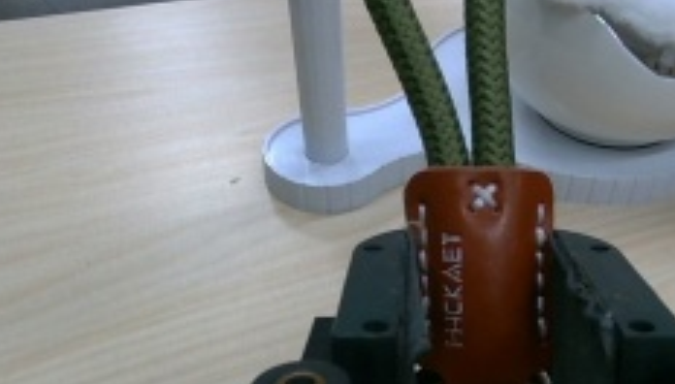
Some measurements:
Q: Can you tell how far the spot at x=237, y=146 is from the camera? Roughly is fine. Spell it out.
A: Thirty-three centimetres.
Q: How far away from the viewer does the spot at x=373, y=315 sit? Roughly is fine. Spell it out.
A: Eight centimetres.
Q: How much distance separates the camera from the spot at x=100, y=129? Roughly is fine. Spell it out.
A: Thirty-four centimetres.
Q: Which of these two is further from the camera: the spot at x=187, y=10, the spot at x=397, y=277?
A: The spot at x=187, y=10.
Q: Report the depth value at the spot at x=263, y=42. Roughly is fine. Spell it out.
A: Forty-one centimetres.
Q: In the actual world, the spot at x=237, y=146 is how far from the spot at x=138, y=277? Roughly is fine. Spell it out.
A: Nine centimetres.
Q: So how far away from us is the spot at x=138, y=277 in this picture? Roughly is fine. Spell it out.
A: Twenty-six centimetres.
